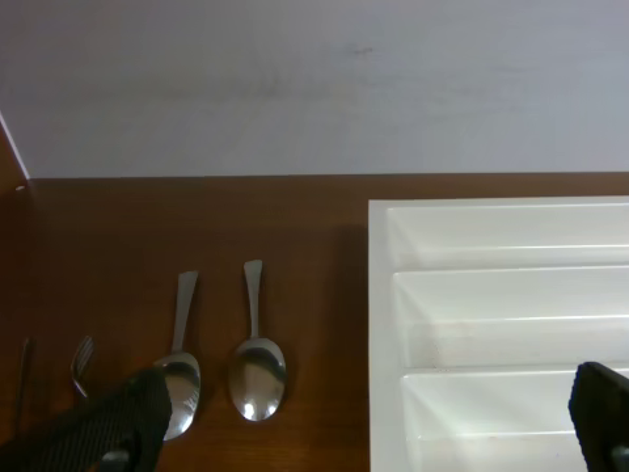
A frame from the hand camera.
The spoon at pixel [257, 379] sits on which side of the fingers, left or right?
left
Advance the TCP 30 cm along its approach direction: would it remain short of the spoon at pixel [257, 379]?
No
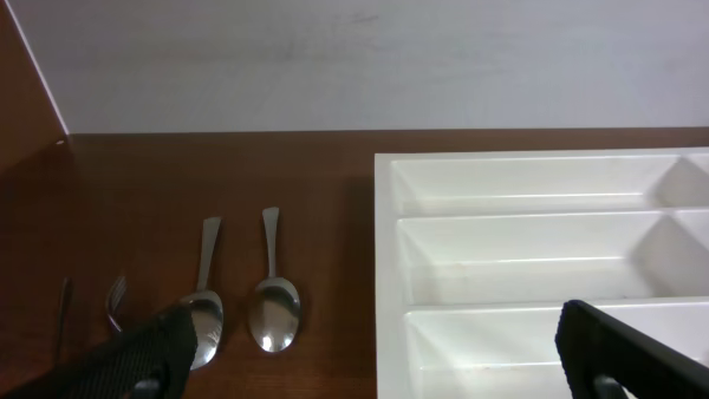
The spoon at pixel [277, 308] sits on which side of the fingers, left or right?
left
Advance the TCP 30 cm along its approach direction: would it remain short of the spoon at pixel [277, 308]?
No
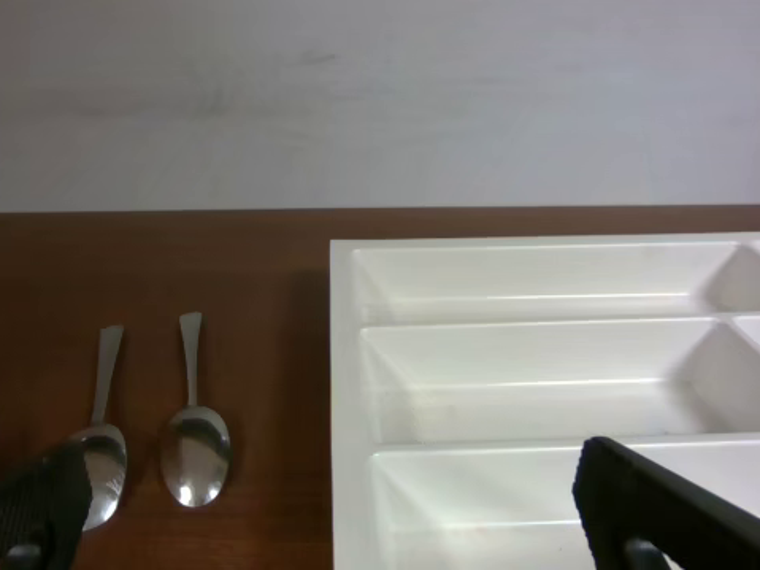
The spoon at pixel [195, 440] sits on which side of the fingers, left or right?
left
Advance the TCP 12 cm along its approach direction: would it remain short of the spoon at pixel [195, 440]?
Yes
